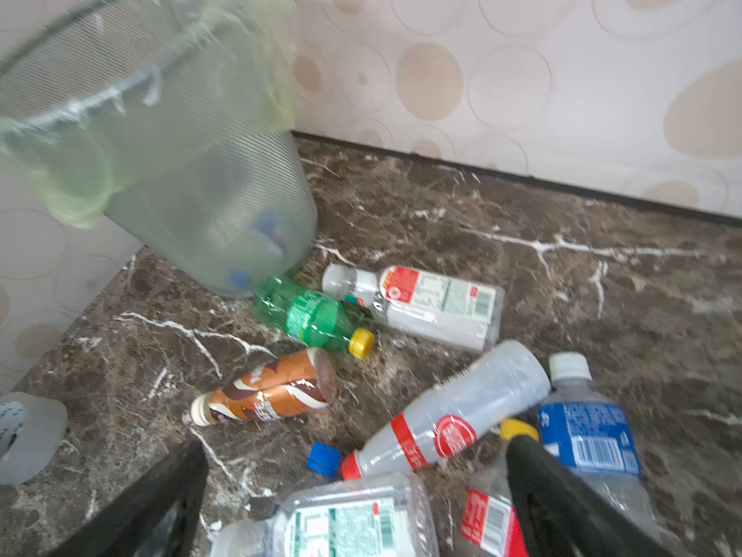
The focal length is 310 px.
If someone viewed this photo upside down, would the green bottle at (x=299, y=310) look higher than the yellow cap at (x=510, y=424) to them? -> no
In the horizontal range covered by the yellow cap at (x=510, y=424) and the green bottle at (x=299, y=310), is the yellow cap at (x=510, y=424) at the right or left end? -> right
If the image were wrongly displayed as its mirror image, which way would one look from the brown bottle at (x=287, y=387) to find the yellow cap at (x=510, y=424), left or right? -> left
